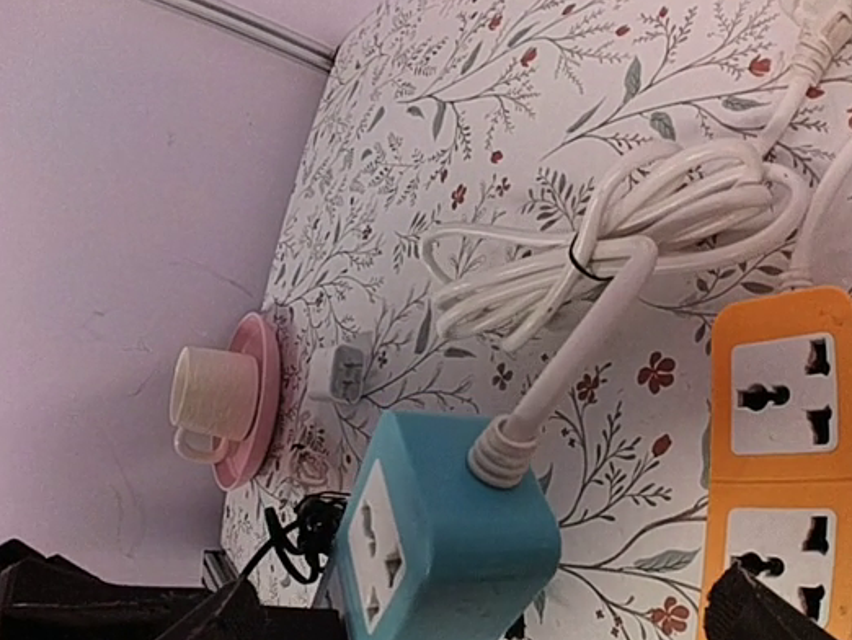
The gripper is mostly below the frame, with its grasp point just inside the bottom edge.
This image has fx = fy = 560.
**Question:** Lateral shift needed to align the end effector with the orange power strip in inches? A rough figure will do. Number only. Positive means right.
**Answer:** 3

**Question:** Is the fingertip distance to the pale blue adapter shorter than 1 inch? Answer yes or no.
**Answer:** yes

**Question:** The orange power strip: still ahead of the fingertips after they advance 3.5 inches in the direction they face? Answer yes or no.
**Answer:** no

